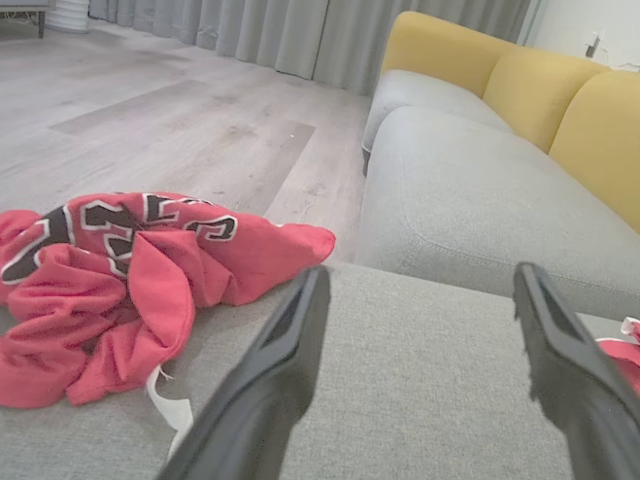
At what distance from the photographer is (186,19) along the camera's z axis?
3.619 meters

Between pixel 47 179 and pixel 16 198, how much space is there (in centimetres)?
13.5

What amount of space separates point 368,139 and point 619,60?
1.130 meters

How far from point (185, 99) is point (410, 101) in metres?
1.101

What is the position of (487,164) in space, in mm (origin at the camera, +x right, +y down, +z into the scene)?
(367, -168, 1003)

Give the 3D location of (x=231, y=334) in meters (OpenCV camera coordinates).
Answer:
(-0.058, 0.064, 0.339)

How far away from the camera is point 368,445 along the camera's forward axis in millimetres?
268

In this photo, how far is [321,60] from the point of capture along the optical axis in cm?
366.1

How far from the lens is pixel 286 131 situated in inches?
88.68

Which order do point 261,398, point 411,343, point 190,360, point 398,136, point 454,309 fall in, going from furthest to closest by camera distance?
1. point 398,136
2. point 454,309
3. point 411,343
4. point 190,360
5. point 261,398

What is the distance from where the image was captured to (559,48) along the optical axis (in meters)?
2.488

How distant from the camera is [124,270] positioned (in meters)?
0.313

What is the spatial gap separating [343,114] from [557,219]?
221.9 cm

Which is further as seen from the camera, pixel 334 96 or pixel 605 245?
pixel 334 96

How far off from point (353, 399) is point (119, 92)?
217.4 centimetres

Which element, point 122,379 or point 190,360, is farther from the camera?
point 190,360

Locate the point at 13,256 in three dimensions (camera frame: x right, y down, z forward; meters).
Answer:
(-0.173, 0.009, 0.306)

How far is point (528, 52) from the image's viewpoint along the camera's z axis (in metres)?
2.161

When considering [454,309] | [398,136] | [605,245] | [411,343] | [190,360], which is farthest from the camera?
[398,136]

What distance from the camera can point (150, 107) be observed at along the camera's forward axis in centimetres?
206.7

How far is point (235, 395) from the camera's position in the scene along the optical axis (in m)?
0.075

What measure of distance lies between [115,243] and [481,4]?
12.241 ft
